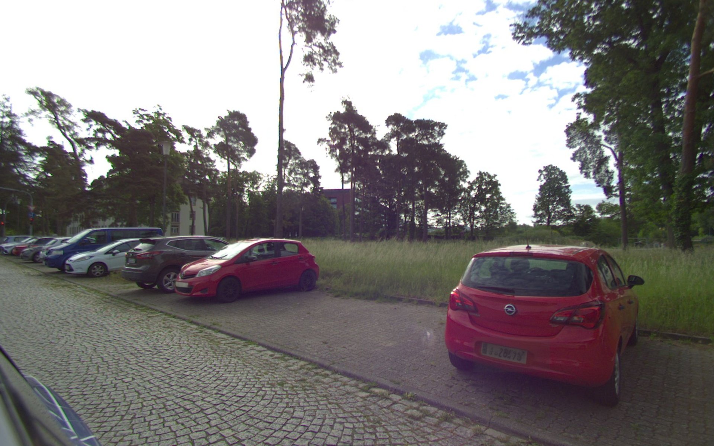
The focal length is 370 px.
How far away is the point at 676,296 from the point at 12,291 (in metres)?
15.7

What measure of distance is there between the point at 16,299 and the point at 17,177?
7164 cm

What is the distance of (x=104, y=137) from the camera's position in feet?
123

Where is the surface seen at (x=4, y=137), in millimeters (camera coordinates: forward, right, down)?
(63501, -59382, -14009)

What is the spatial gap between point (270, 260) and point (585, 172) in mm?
43125

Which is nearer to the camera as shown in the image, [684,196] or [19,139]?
[684,196]

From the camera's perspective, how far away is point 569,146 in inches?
1698

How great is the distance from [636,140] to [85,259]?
28.2m

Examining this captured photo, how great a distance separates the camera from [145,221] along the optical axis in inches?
2030

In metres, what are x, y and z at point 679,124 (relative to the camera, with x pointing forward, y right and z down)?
(20.62, 18.26, -5.26)

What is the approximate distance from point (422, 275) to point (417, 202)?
57.6 m

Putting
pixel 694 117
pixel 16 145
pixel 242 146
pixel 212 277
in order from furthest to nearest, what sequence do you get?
1. pixel 16 145
2. pixel 242 146
3. pixel 694 117
4. pixel 212 277

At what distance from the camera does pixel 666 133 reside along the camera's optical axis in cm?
2424

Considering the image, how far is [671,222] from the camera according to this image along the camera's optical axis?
23615 millimetres

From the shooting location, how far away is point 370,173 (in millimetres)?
57297

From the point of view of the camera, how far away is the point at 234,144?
4632 cm

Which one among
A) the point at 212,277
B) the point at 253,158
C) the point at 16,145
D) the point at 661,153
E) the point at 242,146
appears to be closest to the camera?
the point at 212,277

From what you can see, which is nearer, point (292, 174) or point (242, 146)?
point (242, 146)

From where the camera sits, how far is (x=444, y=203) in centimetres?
5189

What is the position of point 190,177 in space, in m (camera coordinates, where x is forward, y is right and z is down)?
(75.49, -32.84, -8.84)

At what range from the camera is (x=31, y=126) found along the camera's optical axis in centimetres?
4581

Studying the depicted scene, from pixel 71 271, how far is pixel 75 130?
44505mm

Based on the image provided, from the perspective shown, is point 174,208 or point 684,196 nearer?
point 684,196
